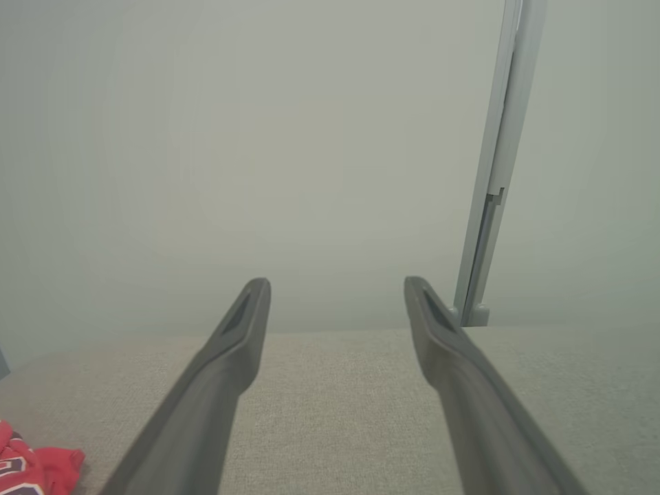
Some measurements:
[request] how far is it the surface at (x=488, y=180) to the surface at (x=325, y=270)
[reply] The distance is about 36.6 centimeters.
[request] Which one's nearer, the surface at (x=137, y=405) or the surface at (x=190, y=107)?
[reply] That would be the surface at (x=137, y=405).
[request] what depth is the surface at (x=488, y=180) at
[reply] Depth: 65.2 centimeters.
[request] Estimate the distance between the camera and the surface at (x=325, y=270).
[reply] 68.0 centimeters, roughly.
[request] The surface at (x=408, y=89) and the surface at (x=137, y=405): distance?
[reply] 58.8 centimeters
